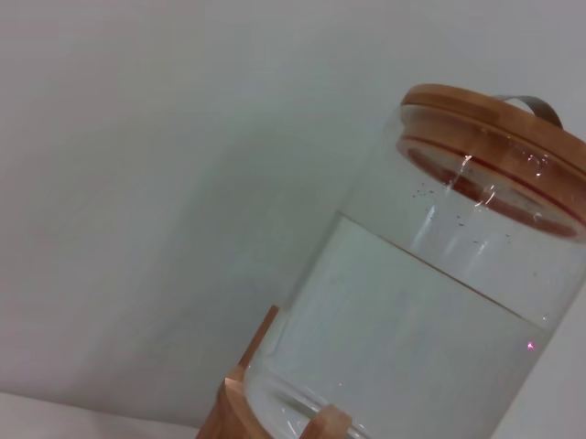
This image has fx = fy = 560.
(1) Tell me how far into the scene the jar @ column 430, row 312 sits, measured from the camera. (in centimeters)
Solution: Its depth is about 28.8 cm.
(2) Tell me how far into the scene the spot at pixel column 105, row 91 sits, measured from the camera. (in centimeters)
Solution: Its depth is about 37.0 cm.
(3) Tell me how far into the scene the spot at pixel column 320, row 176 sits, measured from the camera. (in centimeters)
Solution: Its depth is about 44.7 cm.
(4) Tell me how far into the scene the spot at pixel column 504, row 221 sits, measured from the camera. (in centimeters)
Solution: Its depth is about 28.5 cm.
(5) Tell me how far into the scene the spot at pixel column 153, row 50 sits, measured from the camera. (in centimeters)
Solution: Its depth is about 37.4 cm.
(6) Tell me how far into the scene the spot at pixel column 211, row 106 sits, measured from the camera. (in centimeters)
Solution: Its depth is about 39.8 cm.
